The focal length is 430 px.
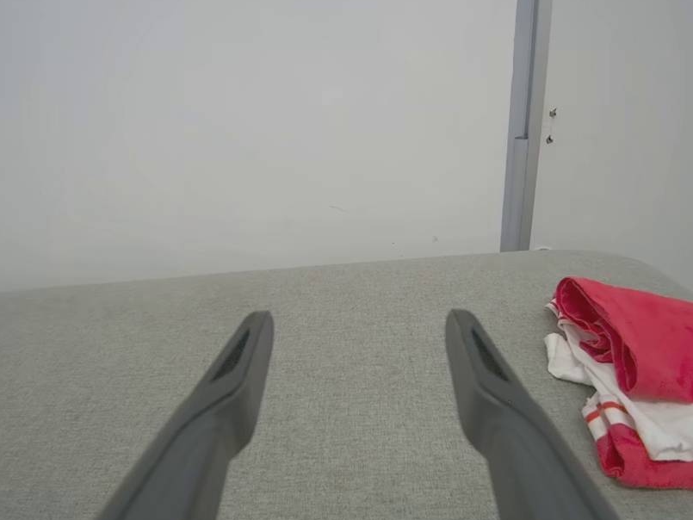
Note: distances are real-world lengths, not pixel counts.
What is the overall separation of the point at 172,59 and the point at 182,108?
0.197 feet

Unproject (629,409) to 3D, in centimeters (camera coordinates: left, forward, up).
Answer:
(-15.2, 22.1, -8.0)

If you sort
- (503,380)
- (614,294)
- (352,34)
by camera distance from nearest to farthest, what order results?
(503,380) < (614,294) < (352,34)

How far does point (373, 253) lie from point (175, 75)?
0.37m

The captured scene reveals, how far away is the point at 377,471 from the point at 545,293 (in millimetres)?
244

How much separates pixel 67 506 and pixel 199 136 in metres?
0.50

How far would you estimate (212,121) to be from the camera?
0.60m

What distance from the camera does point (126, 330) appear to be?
0.37 meters

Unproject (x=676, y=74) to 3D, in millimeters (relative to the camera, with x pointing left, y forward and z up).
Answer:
(-496, 637, 279)

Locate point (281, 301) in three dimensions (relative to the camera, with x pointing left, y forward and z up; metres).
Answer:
(0.061, 0.401, -0.039)

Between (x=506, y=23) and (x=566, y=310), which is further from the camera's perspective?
(x=506, y=23)

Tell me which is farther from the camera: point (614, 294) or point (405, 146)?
point (405, 146)

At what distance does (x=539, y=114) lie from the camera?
25.04 inches

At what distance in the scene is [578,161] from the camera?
676mm

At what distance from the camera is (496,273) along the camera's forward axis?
43.1 cm

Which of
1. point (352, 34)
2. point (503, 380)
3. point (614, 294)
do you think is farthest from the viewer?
point (352, 34)

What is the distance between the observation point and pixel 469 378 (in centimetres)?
8.7

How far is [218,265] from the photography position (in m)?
0.68

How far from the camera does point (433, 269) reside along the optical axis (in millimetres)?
450

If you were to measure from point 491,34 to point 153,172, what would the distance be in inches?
19.90

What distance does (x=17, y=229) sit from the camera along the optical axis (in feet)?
2.13

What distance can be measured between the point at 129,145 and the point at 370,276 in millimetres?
413

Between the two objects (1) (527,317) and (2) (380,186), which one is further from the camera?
(2) (380,186)
